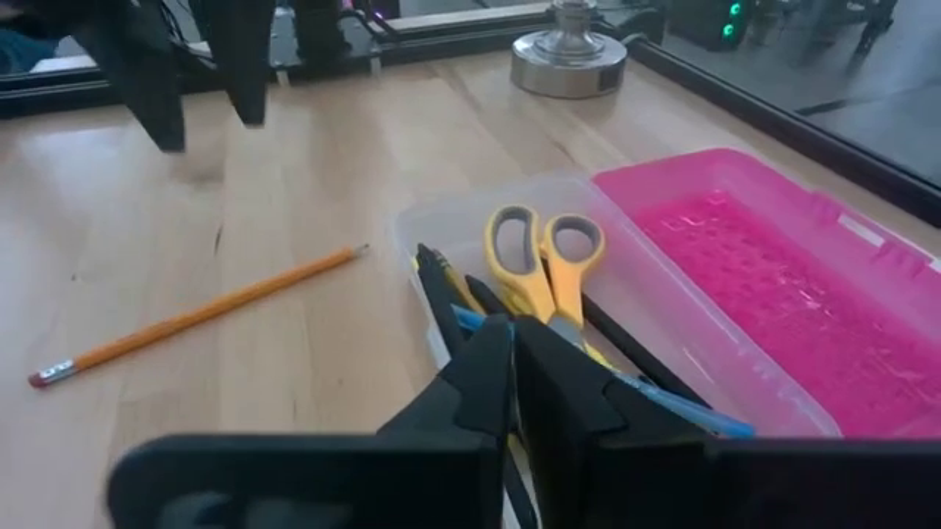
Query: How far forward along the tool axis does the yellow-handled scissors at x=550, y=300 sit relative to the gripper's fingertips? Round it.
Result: about 14 centimeters
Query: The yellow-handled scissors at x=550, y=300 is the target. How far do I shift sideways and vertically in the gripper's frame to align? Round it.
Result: 3 centimeters to the right, then 5 centimeters down
